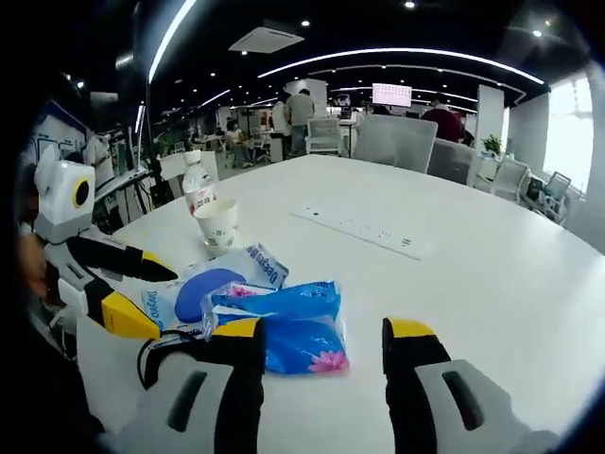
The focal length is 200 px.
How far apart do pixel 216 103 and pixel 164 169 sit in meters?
4.341

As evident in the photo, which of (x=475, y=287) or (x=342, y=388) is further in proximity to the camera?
(x=475, y=287)

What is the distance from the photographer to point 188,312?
0.211 m

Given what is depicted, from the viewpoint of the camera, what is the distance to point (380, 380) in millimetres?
149

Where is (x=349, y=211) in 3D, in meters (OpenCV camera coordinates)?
(0.075, -0.046, 0.461)

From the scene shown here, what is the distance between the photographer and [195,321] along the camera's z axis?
8.07 inches

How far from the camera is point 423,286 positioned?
0.829 feet

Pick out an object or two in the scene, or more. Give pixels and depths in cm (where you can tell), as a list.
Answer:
- power strip (358, 230): 38.7 cm
- paper cup (216, 223): 28.4 cm
- blue tissue pack (284, 317): 17.8 cm
- white packet (204, 284): 25.6 cm
- black cable (141, 361)

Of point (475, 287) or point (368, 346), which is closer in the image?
point (368, 346)

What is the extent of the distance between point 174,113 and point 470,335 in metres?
6.422

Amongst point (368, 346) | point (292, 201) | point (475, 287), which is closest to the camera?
point (368, 346)

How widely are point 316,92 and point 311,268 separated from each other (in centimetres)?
576.7

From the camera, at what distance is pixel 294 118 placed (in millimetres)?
2794

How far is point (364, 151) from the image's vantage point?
1036 millimetres

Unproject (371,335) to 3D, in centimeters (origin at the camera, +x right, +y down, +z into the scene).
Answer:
(6.1, 11.7, 19.7)

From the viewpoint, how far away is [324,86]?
15.001 feet

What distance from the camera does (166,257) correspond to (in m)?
0.318

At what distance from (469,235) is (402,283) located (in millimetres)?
255
